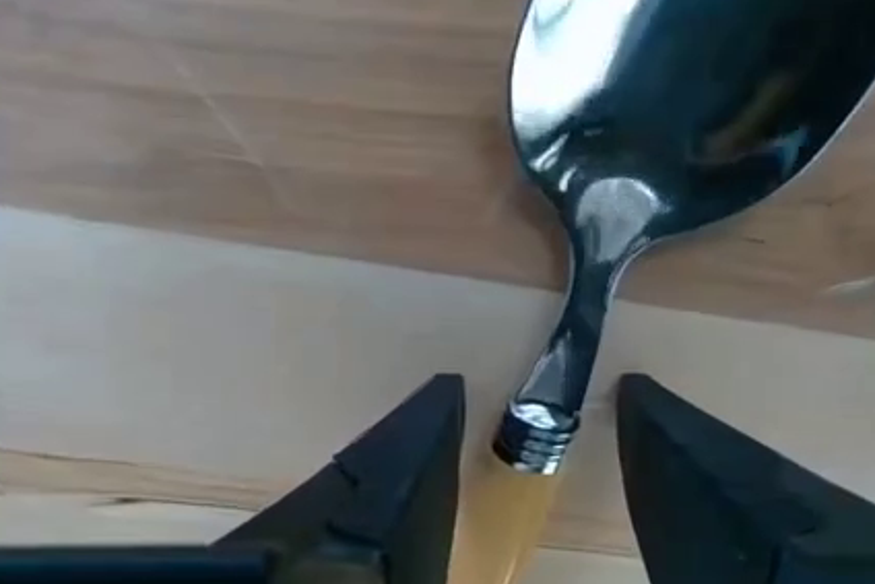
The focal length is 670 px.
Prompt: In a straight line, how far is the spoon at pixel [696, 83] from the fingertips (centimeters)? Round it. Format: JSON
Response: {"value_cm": 6}

